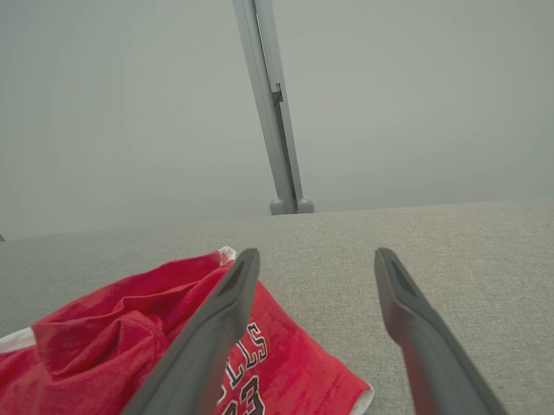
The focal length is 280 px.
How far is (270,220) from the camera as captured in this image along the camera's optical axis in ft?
1.309

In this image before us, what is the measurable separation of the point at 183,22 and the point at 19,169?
0.644 metres

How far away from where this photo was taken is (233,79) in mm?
629

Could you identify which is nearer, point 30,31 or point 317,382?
point 317,382

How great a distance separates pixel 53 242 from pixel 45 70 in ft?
1.509

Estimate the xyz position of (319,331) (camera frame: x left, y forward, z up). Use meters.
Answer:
(-0.032, 0.205, -0.093)

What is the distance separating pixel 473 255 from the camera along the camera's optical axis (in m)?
0.249

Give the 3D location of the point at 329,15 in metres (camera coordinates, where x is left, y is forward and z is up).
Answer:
(-0.095, 0.525, 0.343)

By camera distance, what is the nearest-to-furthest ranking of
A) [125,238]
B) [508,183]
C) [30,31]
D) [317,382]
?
[317,382]
[125,238]
[508,183]
[30,31]

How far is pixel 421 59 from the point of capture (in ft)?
1.706

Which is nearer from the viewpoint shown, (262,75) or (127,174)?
(262,75)

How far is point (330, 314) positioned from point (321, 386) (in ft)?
0.214

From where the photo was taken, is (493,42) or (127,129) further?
(127,129)

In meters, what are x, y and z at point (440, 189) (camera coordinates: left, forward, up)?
(-0.377, 0.627, 0.042)

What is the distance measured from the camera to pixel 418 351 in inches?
2.49

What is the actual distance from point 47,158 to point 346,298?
35.91 inches

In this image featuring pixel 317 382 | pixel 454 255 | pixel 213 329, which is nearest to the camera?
pixel 213 329

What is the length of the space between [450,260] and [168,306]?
0.238m

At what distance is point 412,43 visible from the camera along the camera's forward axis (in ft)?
1.679

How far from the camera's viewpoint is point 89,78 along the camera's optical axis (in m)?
0.692

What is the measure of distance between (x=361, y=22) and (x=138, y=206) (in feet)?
2.321

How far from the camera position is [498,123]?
53.5 centimetres

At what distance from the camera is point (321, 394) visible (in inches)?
5.98
